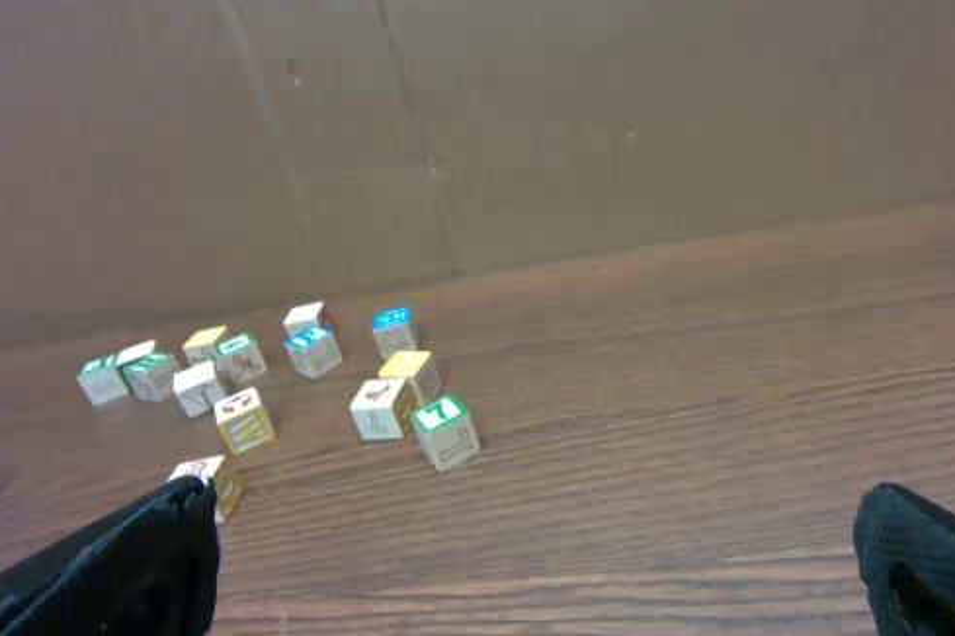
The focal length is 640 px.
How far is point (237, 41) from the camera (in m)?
0.569
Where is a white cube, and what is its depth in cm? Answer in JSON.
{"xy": [198, 385], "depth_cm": 49.5}
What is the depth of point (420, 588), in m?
0.314
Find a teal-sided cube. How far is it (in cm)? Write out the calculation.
Position in the image: (440, 420)
Edge pixels: (432, 405), (460, 461)
Size in pixels = sqrt((460 - 432)^2 + (461 - 405)^2) = 63 px
Physical size ≈ 3.8 cm
Depth = focal length * physical size / size in pixels = 640 * 3.8 / 63 = 38.6 cm
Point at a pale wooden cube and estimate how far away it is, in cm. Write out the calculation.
Position in the image: (385, 402)
Edge pixels: (383, 379), (383, 439)
Size in pixels = 439 - 379 = 60 px
Physical size ≈ 4.0 cm
Depth = focal length * physical size / size in pixels = 640 * 4.0 / 60 = 42.7 cm
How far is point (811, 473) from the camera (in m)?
0.329
